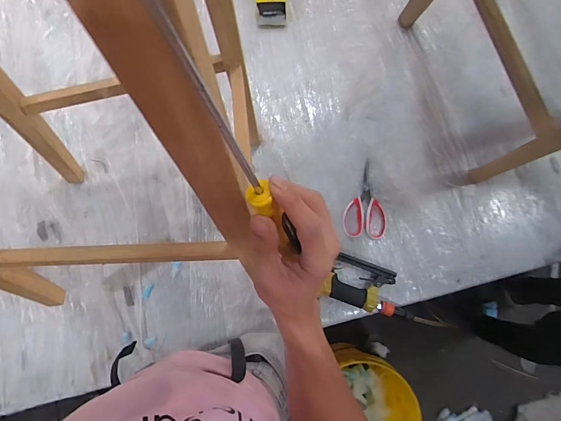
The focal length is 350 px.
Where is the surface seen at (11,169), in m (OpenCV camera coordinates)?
(-0.618, -0.095, 0.800)

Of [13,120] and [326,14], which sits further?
[326,14]

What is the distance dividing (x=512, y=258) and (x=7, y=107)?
3.462ft

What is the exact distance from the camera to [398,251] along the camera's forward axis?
80.6 centimetres

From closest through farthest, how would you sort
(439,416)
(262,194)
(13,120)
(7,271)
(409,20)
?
(262,194) → (7,271) → (13,120) → (409,20) → (439,416)

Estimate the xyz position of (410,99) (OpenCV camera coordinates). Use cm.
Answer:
(31.3, -26.7, 83.5)

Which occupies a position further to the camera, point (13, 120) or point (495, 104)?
point (495, 104)

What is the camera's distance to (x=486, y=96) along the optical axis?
77.8 centimetres

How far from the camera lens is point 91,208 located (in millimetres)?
805

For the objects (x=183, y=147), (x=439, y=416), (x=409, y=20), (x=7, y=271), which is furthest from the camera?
(x=439, y=416)

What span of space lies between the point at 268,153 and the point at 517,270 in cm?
64.3

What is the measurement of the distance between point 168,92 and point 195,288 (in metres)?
0.656

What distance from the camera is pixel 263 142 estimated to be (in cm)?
83.2

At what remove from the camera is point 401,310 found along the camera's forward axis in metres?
0.782

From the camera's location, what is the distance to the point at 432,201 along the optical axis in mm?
813

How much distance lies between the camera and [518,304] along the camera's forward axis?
1511 mm

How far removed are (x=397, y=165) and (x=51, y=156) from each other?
0.743 meters

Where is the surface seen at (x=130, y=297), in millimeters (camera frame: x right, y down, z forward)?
(-337, 195, 782)

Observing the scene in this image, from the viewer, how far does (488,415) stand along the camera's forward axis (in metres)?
1.375

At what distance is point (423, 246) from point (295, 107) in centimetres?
44.3

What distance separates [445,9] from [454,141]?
1.175 ft

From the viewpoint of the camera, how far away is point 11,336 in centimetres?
76.1

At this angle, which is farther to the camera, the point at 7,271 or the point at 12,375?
the point at 12,375
